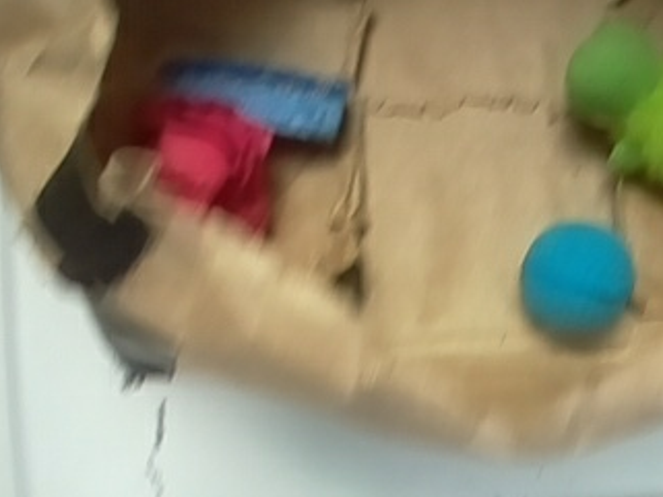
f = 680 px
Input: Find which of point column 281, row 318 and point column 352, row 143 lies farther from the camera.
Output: Point column 352, row 143.
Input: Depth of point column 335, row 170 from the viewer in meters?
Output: 0.276 m.
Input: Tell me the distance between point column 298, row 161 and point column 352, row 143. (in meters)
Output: 0.022 m.
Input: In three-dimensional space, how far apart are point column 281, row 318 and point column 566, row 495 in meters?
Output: 0.160 m.
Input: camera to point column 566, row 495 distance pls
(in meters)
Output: 0.244 m.
